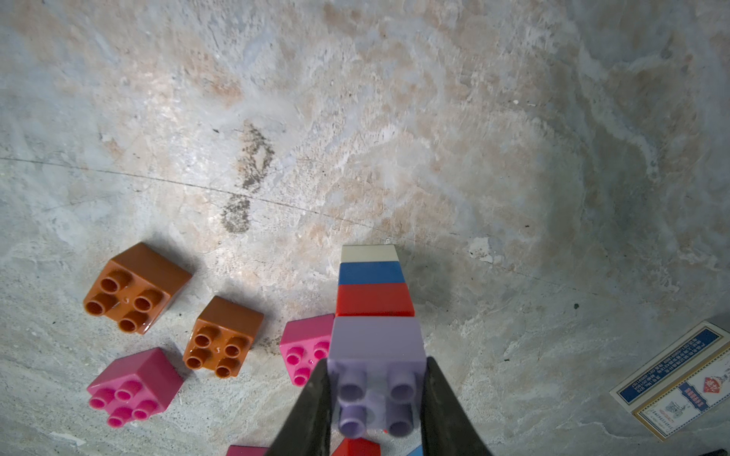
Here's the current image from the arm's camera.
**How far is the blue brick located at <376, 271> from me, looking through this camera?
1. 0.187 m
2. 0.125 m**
2. 0.125 m

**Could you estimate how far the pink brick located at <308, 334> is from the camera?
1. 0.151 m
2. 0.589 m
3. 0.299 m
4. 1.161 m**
1. 0.151 m

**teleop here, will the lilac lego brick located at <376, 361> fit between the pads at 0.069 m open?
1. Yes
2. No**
1. Yes

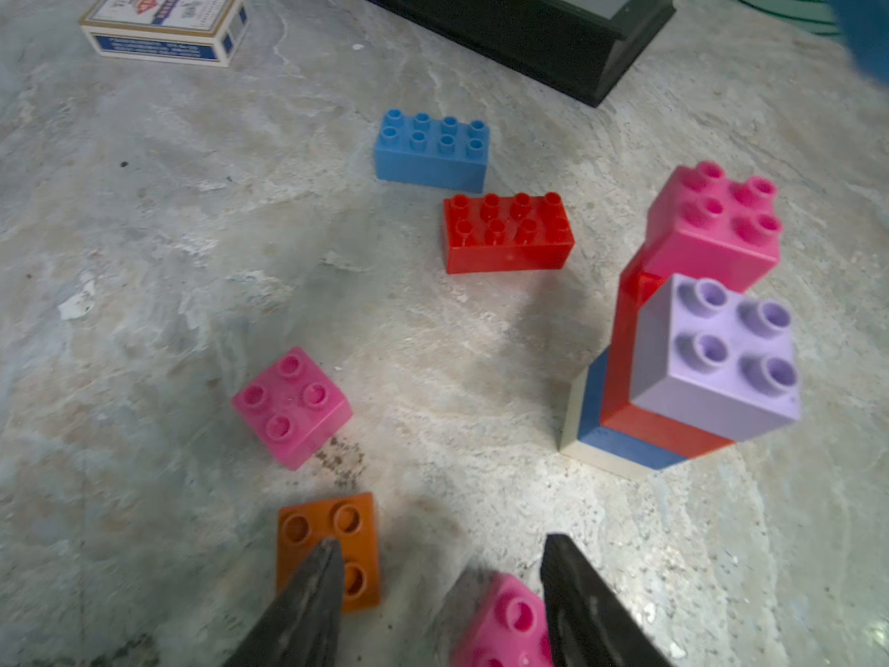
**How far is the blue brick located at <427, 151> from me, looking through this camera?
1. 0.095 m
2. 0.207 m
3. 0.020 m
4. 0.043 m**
2. 0.207 m

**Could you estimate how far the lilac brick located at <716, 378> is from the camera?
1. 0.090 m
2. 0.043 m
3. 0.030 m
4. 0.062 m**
1. 0.090 m

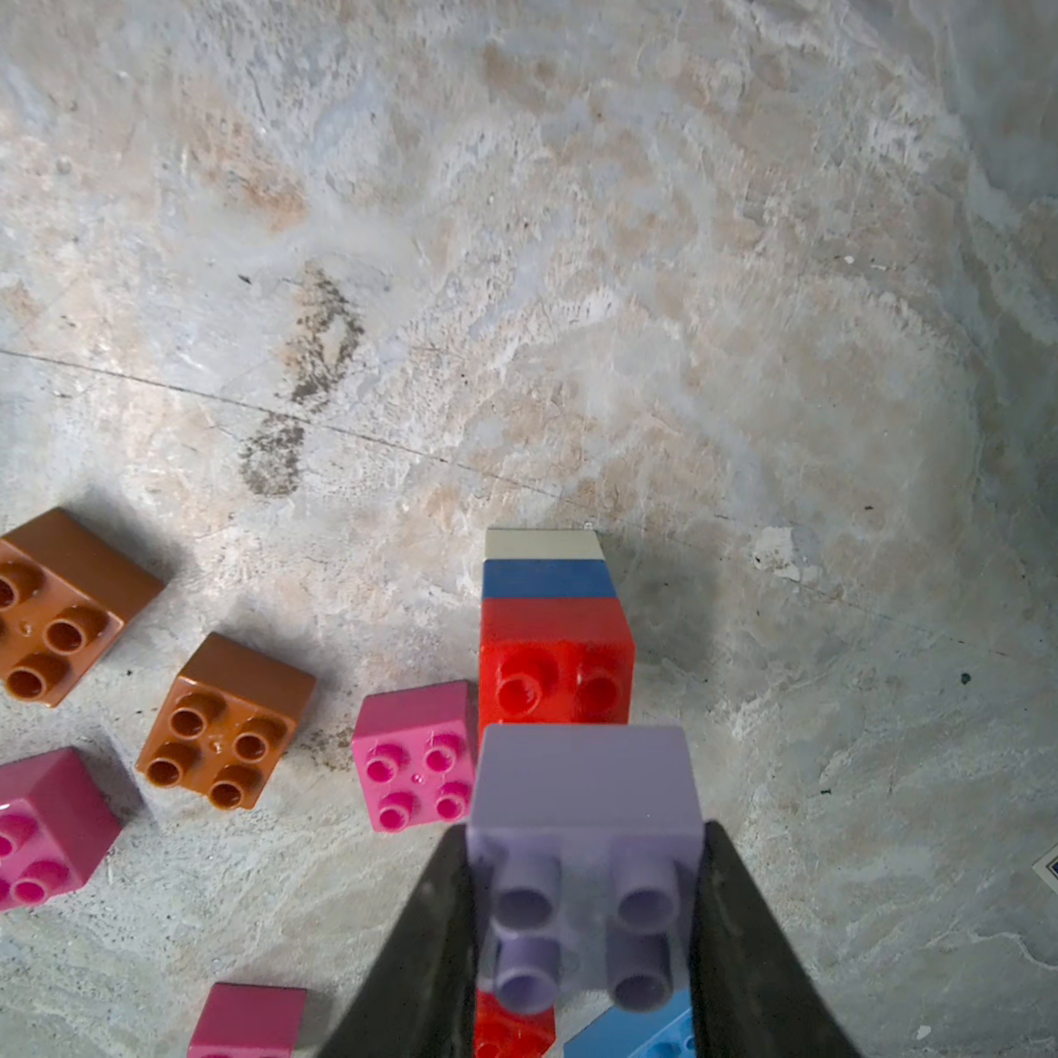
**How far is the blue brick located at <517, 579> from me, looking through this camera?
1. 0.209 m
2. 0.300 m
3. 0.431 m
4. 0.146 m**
4. 0.146 m

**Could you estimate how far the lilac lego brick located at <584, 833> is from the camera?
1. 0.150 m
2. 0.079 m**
2. 0.079 m

